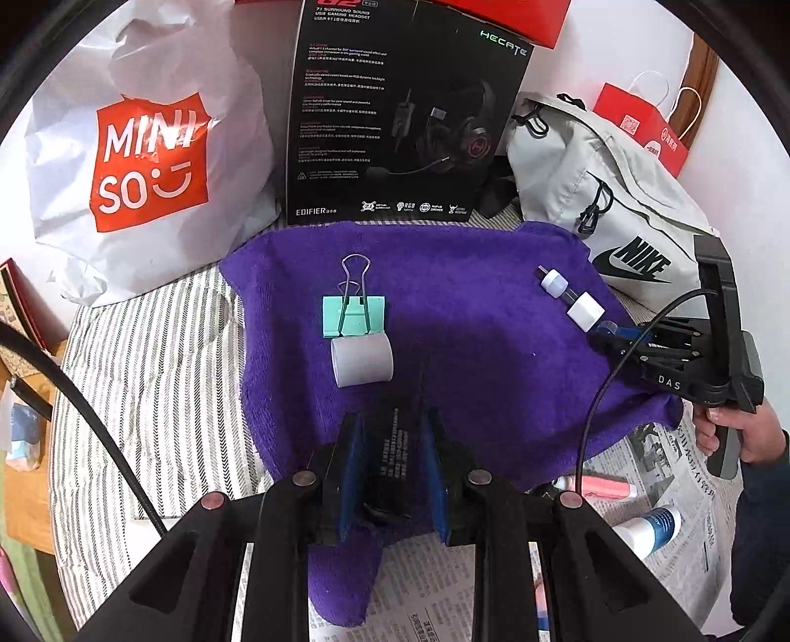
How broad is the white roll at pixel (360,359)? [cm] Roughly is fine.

3 cm.

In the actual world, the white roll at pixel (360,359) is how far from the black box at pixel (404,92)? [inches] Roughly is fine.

9 in.

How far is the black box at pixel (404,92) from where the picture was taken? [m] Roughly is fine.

0.19 m.

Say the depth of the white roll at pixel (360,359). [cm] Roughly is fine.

17 cm.

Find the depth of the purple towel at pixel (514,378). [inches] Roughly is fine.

8 in.

